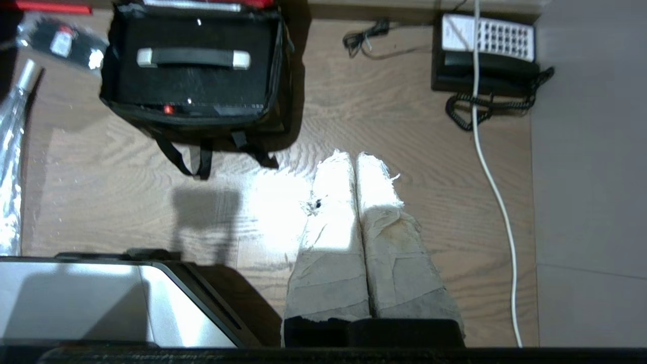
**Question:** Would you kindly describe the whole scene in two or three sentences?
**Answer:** Two pale, fabric-like gripper fingers with frayed tips reach over a light brown wood-grain surface. A black bag with a handle and strap sits at the upper left, and a black desk telephone with a coiled cord is at the upper right, with a white cable running down past it. Clear plastic packaging lies along the left side, and a silver and black object fills the lower left corner.

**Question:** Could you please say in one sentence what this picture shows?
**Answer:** It shows a wood-look surface seen from above, with a black bag, a desk telephone, a white cable and the two pale, frayed fingers of a gripper.

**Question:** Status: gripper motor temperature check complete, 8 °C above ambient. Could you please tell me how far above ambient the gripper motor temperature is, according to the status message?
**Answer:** 8 °C above ambient.

**Question:** distance from camera to the black desk telephone @ (x=485, y=55)?
**Answer:** 0.679 meters

**Question:** Depth of the point at (x=279, y=288) from the viewer?
**Answer:** 0.668 meters

